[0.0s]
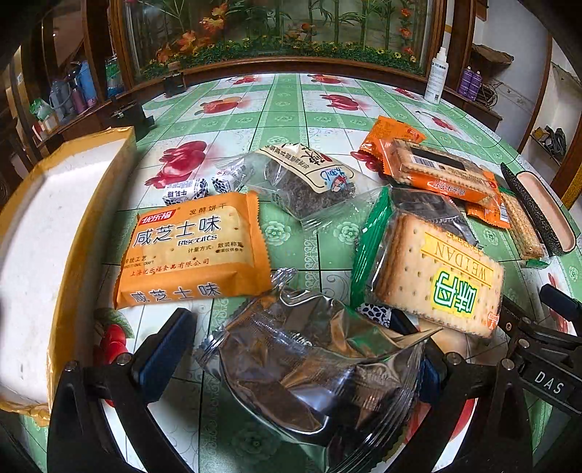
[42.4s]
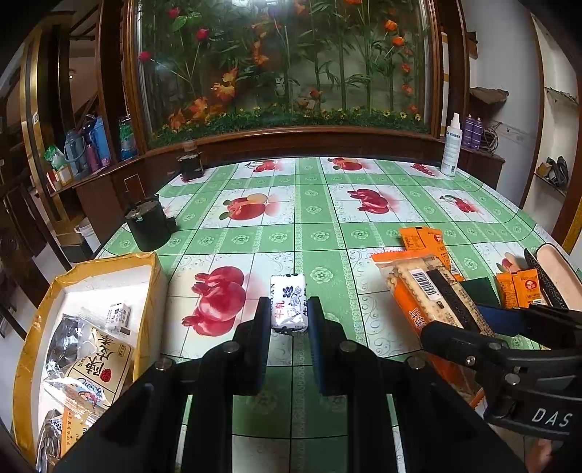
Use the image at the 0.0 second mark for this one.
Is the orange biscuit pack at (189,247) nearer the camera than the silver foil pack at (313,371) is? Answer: no
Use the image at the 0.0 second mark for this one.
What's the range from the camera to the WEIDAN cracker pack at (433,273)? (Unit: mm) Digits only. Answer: 95
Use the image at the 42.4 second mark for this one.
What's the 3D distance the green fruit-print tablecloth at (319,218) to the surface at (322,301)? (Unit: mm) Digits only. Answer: 146
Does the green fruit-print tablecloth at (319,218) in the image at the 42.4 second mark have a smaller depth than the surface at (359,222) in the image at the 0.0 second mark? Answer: no
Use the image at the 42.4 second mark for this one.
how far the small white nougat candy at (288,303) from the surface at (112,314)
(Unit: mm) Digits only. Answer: 192
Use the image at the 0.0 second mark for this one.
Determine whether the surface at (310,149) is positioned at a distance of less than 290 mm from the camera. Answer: yes
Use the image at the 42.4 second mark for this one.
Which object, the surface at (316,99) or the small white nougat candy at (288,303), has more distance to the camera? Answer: surface at (316,99)
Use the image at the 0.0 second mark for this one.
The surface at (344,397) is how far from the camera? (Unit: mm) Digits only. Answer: 63
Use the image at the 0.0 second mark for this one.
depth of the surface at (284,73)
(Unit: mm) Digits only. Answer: 402
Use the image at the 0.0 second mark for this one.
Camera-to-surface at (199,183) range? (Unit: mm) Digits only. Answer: 158
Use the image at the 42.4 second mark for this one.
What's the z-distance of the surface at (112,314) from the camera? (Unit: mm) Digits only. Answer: 167
